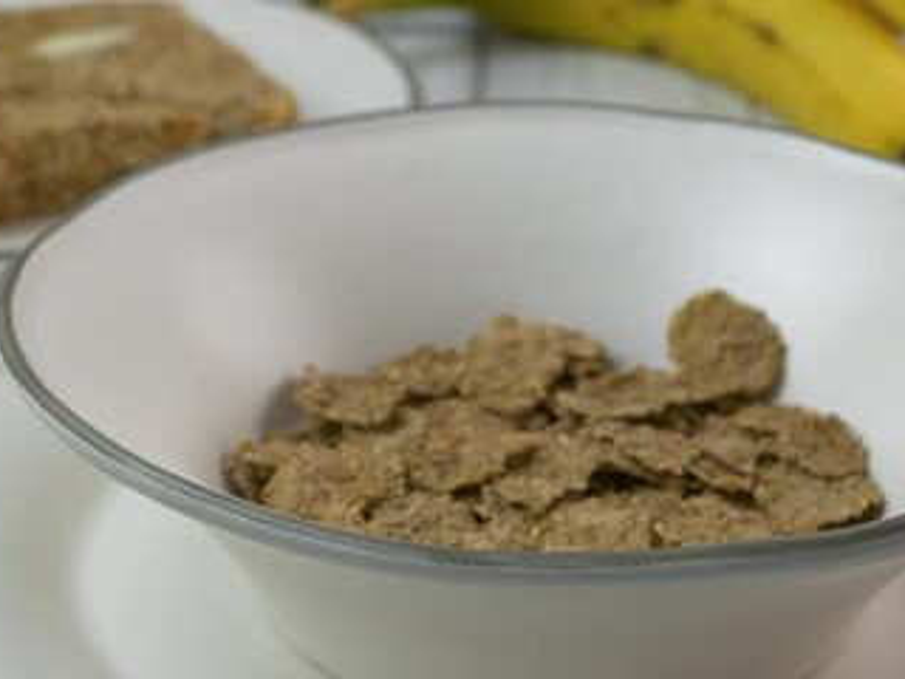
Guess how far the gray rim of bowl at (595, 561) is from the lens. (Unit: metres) About 0.373 meters.
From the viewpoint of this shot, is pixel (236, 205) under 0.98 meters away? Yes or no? yes
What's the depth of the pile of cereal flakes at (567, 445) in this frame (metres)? Depth: 0.469 meters.
